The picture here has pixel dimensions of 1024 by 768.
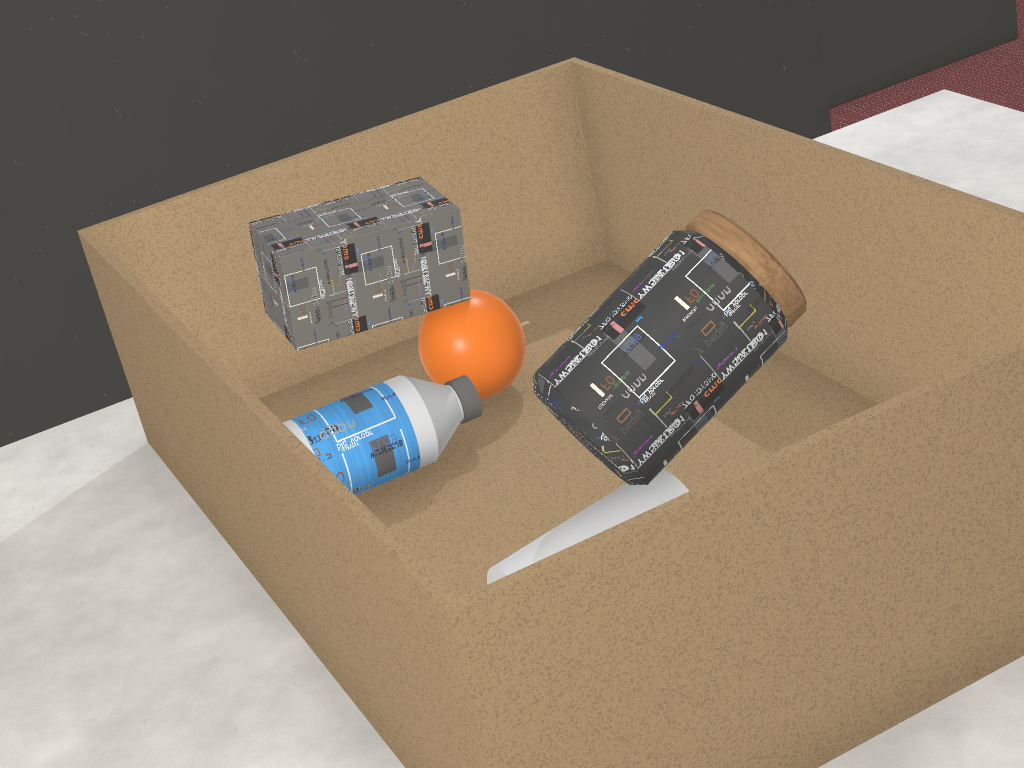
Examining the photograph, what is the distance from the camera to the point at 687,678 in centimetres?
74.8

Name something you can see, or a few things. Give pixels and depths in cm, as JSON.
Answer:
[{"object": "box", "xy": [360, 262], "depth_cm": 111.7}]

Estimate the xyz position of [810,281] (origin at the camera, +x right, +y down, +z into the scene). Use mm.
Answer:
(194, -67, 1107)

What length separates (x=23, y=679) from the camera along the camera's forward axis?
1.003 m

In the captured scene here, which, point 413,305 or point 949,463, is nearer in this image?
point 949,463

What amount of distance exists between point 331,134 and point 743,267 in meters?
0.762

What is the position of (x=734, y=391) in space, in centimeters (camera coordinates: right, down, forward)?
(11.5, 0.4, 87.9)

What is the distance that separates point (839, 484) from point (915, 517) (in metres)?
0.053

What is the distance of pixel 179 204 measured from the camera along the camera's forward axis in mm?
1192

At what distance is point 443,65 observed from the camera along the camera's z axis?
1.572 meters

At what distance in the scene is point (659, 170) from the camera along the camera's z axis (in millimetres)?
1236

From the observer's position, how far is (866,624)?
789mm

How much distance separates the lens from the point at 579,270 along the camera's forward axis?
1.365 metres

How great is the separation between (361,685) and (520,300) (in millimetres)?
510

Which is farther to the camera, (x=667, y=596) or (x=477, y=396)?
(x=477, y=396)

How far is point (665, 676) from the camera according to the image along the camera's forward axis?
74.1cm

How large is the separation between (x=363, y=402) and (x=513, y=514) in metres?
0.125

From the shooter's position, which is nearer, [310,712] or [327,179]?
[310,712]
